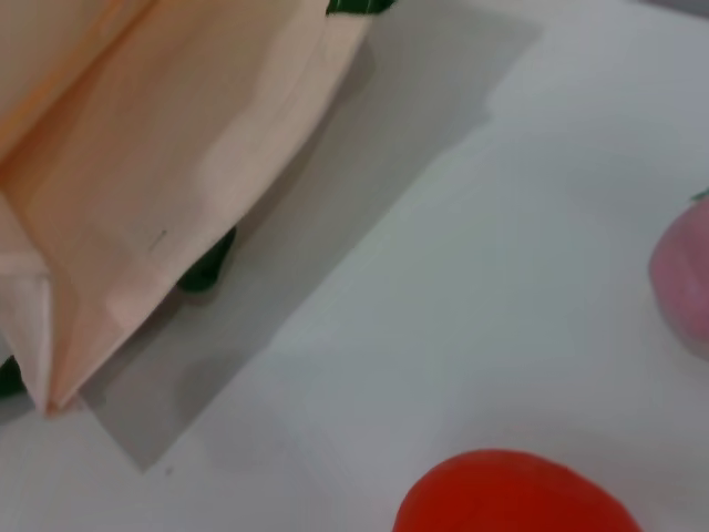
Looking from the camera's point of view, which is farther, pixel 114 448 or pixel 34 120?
pixel 34 120

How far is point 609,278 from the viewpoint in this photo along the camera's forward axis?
29.3cm

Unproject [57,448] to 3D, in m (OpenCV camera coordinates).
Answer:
(-0.142, 0.084, 0.315)

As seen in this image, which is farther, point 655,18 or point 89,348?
point 655,18

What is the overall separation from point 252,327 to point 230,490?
2.99 inches

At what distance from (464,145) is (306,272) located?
0.348ft

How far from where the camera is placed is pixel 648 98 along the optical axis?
1.111 feet

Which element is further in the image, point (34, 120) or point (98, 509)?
point (34, 120)

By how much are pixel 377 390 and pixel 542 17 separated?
238mm

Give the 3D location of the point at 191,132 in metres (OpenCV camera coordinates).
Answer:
(-0.087, -0.069, 0.342)

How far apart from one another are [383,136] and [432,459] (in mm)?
177

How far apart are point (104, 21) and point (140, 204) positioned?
0.120m

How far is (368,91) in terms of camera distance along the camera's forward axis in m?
0.387

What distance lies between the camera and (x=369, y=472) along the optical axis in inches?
10.82

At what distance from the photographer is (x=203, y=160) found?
12.87 inches

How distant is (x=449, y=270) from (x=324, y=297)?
0.061m

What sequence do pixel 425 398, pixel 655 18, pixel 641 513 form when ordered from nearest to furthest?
pixel 641 513, pixel 425 398, pixel 655 18

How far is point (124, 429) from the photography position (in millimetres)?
312

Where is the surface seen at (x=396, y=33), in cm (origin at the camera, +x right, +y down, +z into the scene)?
(2.0, -14.1, 40.7)

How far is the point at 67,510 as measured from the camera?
0.978ft

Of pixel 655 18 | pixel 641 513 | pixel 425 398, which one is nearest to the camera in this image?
pixel 641 513

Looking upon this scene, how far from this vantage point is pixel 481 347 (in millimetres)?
291

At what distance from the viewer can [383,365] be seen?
0.297 m
